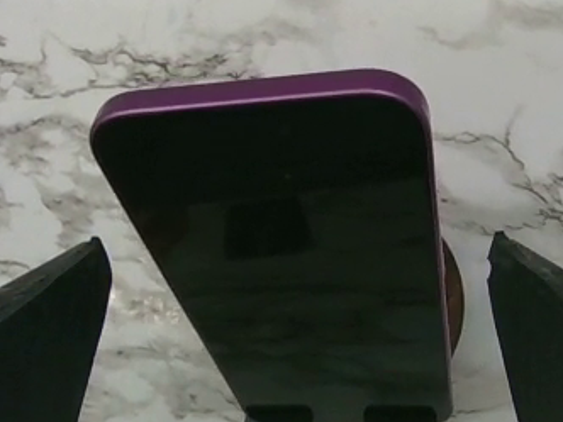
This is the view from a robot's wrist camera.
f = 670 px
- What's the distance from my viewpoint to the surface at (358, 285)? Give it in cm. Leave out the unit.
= 16.7
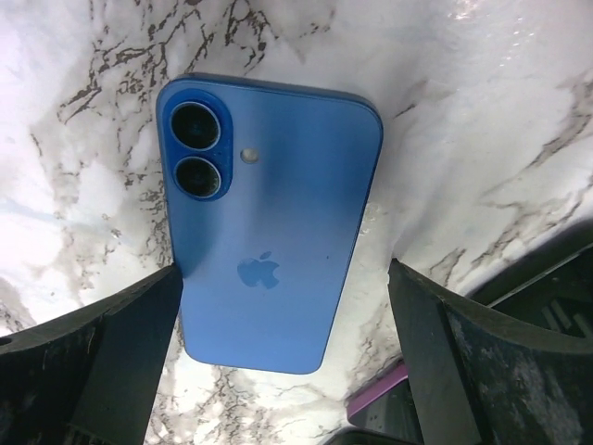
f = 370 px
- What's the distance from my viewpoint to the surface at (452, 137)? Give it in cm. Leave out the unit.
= 11.9
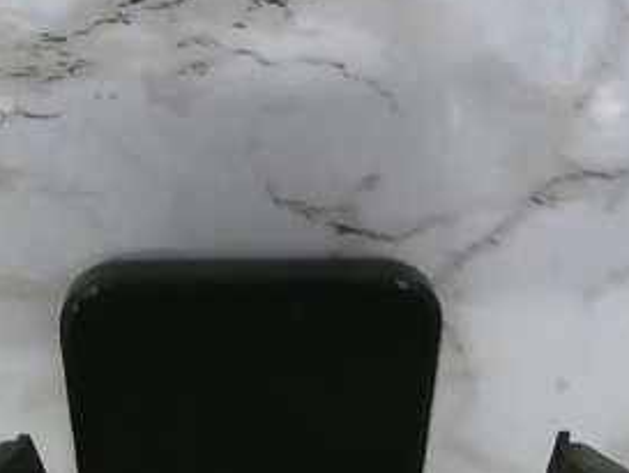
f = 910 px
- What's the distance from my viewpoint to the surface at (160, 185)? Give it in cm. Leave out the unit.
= 16.4
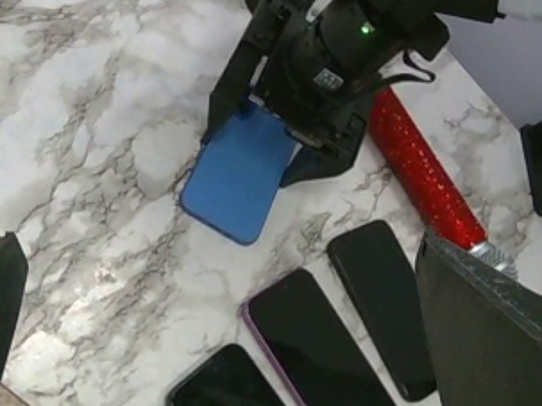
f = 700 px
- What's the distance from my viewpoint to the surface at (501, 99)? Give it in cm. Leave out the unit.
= 83.6
